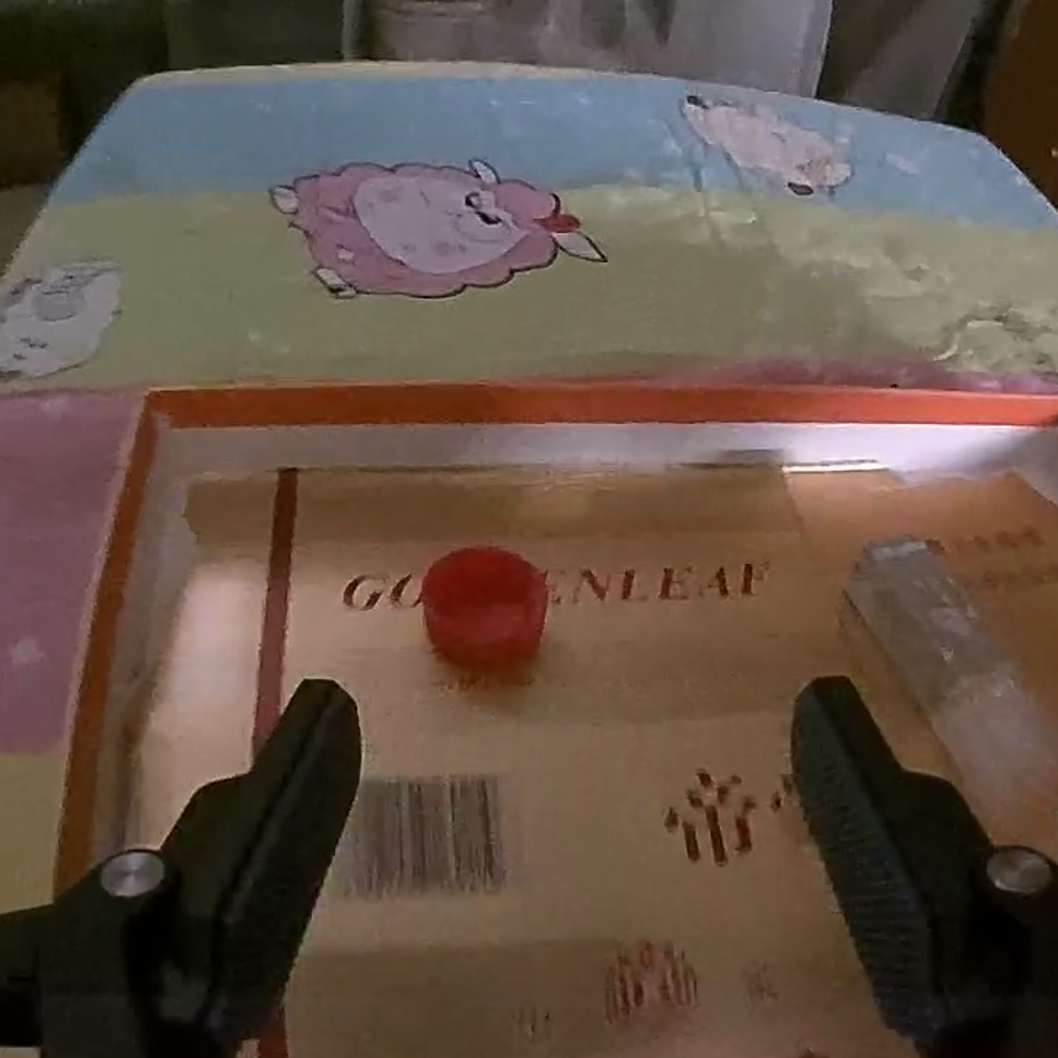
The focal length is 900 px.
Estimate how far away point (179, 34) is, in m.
1.343
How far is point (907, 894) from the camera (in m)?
0.075
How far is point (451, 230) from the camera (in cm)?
34.4
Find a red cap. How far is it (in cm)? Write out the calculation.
Location: (483, 599)
Opposite edges: (423, 606), (547, 606)
Size in pixels = 547 − 423 = 124 px
Physical size ≈ 2.9 cm
Distance = focal length × physical size / size in pixels = 900 × 2.9 / 124 = 21.0 cm
